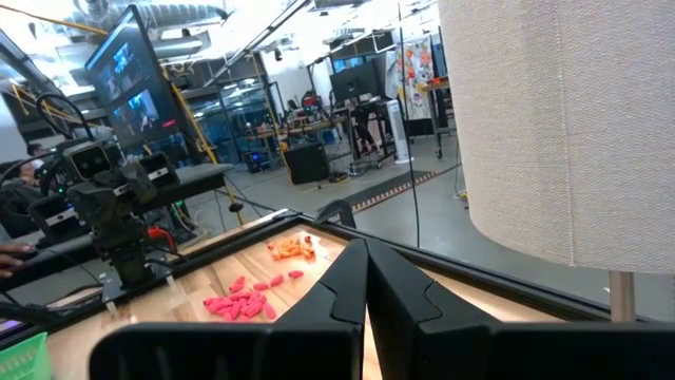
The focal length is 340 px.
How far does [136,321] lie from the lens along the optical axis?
559 millimetres

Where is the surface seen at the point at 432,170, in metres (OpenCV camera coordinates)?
(1.124, -0.249, 3.930)

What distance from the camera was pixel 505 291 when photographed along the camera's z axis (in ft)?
1.263

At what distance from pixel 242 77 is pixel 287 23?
3.382 ft

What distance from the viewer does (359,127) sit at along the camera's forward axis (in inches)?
184.52

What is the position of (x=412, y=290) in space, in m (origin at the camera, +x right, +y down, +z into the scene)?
(0.016, 0.020, 0.070)

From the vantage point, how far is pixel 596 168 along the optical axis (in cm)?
12.6

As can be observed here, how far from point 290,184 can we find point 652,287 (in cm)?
410.1

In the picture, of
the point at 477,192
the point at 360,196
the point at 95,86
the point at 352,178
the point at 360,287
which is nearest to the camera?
the point at 360,287

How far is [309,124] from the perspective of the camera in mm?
4960

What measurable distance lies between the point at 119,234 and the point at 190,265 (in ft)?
0.488

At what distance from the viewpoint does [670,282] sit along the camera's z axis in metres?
1.463

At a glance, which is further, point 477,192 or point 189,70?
point 189,70

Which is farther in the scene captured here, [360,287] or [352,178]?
[352,178]

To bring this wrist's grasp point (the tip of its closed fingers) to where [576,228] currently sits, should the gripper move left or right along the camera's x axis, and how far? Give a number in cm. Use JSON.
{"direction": "right", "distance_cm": 8.8}

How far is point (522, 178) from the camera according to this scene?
0.155 m

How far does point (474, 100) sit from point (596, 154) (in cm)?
6.0

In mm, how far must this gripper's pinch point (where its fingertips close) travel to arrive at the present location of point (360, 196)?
3620

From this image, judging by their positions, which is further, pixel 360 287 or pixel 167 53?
pixel 167 53

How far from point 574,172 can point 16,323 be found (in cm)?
88.2

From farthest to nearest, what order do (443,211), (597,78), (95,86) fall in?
(443,211) → (95,86) → (597,78)

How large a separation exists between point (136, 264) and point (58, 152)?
24.6 centimetres

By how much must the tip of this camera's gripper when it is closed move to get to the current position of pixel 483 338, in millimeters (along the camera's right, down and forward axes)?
(7, -1, -69)

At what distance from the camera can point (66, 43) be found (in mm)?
3844

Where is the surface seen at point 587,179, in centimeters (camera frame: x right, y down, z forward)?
(9.7, -0.5, 13.0)

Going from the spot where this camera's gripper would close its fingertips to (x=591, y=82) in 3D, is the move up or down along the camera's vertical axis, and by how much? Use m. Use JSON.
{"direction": "up", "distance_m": 0.057}

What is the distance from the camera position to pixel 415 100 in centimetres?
510.7
